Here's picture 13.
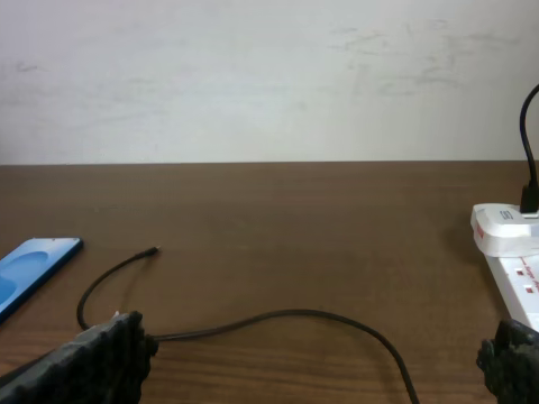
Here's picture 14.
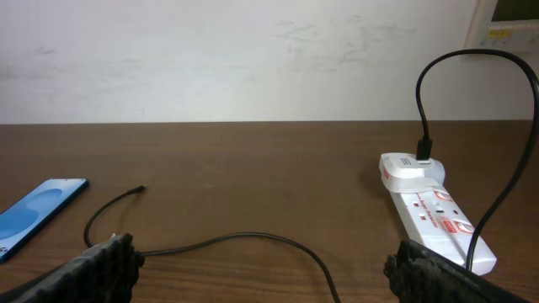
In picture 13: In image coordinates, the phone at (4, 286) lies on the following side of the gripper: left.
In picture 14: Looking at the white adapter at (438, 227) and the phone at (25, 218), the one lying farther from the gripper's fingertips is the phone.
